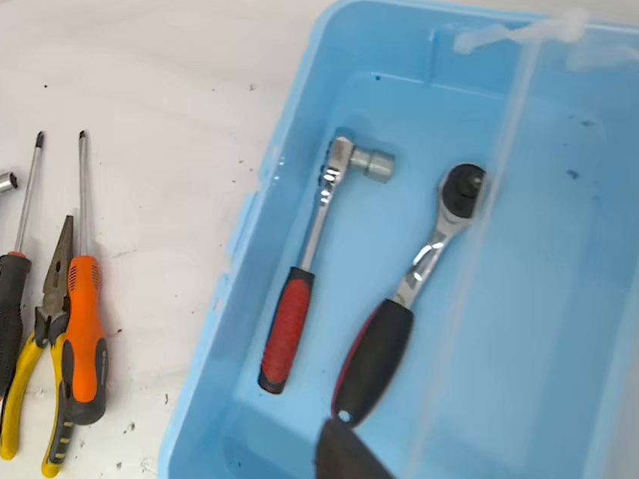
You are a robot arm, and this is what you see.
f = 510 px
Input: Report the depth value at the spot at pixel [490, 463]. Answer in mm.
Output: 308 millimeters
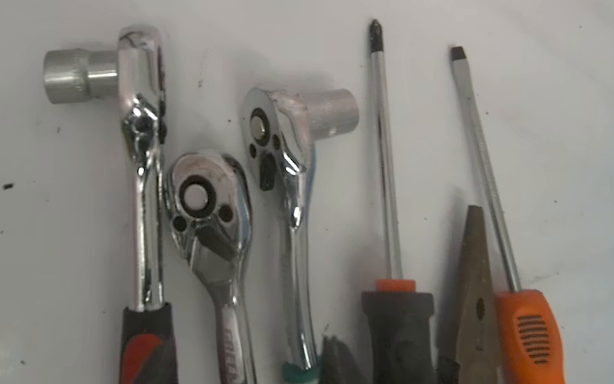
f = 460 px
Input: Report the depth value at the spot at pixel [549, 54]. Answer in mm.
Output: 243 millimeters
